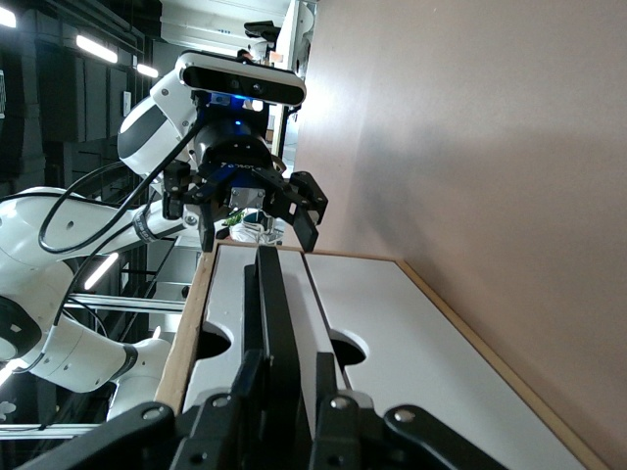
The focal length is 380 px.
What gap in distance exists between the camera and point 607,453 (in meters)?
0.173

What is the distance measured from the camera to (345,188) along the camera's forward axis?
66.7 cm

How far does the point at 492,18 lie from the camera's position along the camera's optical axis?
29.4 cm

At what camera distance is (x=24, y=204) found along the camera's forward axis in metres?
0.485

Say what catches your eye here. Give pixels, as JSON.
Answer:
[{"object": "black wire handle", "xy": [277, 314]}]

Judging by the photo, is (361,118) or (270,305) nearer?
(270,305)

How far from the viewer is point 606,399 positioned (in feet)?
0.577

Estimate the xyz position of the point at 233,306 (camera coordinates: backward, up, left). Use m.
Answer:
(-0.247, -0.046, 0.054)

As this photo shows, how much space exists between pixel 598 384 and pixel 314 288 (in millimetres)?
184

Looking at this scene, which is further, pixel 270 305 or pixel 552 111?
pixel 552 111

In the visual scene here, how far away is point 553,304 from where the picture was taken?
21.2cm

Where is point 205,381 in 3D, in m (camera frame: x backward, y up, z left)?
(-0.177, -0.068, 0.052)

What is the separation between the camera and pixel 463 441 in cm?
10.0

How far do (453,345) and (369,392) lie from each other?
0.085m

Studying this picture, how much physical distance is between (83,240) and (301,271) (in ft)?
1.057

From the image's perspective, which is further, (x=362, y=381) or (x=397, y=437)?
(x=362, y=381)

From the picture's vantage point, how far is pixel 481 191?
0.287m

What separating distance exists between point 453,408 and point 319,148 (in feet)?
2.615
